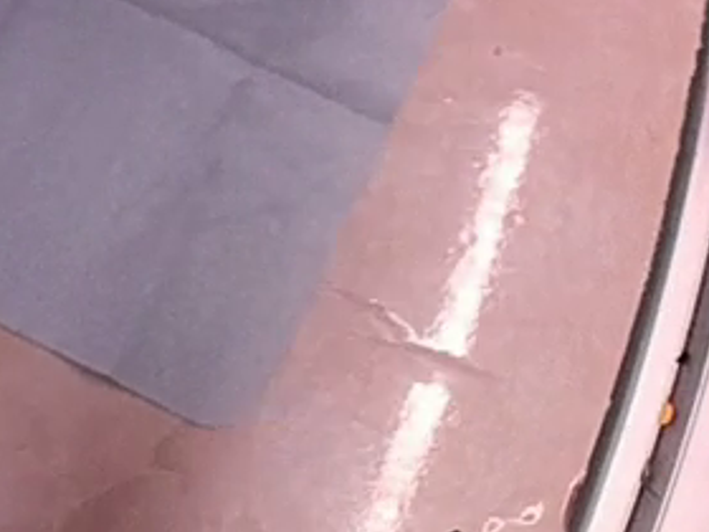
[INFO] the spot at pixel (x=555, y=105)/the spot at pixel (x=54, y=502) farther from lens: the spot at pixel (x=555, y=105)
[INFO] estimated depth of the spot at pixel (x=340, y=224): 188 mm
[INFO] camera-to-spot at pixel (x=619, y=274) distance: 201 mm
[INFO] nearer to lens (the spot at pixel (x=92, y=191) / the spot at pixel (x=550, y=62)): the spot at pixel (x=92, y=191)
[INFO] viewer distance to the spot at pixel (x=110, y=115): 179 mm
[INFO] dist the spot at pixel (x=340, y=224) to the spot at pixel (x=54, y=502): 82 mm
